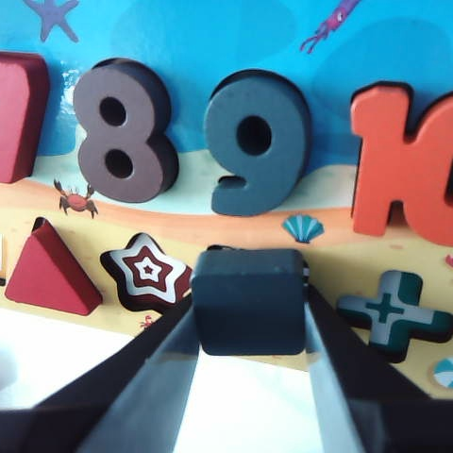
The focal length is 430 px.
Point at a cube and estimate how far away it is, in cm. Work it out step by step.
Location: (250, 300)
Endpoints: (193, 302), (304, 300)
Apparent size = sqrt((304 - 193)^2 + (302 - 300)^2) = 111 px
Physical size: about 3.0 cm
Depth = focal length * physical size / apparent size = 430 * 3.0 / 111 = 11.6 cm
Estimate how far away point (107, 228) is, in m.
0.161
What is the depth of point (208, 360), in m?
0.182
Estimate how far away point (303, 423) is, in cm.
18.0
